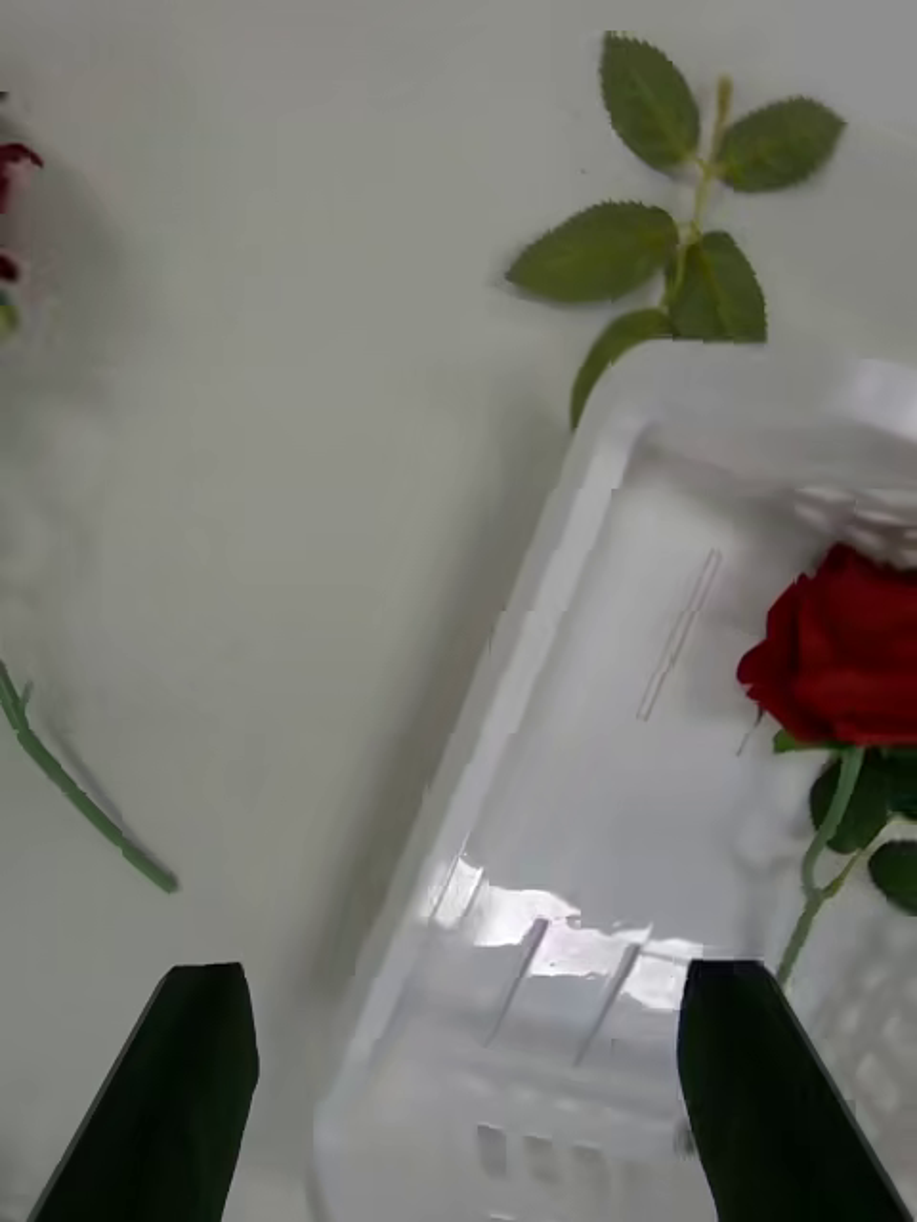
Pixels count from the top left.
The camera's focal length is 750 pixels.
Q: Next: overall length of the large green leaf at x=774, y=146. Answer in cm.
A: approx. 4.6 centimeters
Q: Planning a pinch grasp on the broad leaf at x=602, y=252: how wide is it? Answer in cm.
A: approx. 3.3 centimeters
Q: Tell me the width of the large green leaf at x=774, y=146 in the real world. Answer in cm.
A: approx. 2.7 centimeters
Q: What's the camera's distance to the green leaf sprig at x=705, y=287? Answer in cm.
A: approx. 27.3 centimeters
Q: How big is the broad leaf at x=602, y=252 along its longest side? Answer in cm.
A: approx. 5.4 centimeters
Q: From this vantage point, how far off is the large green leaf at x=774, y=146? Answer in cm.
A: approx. 26.2 centimeters
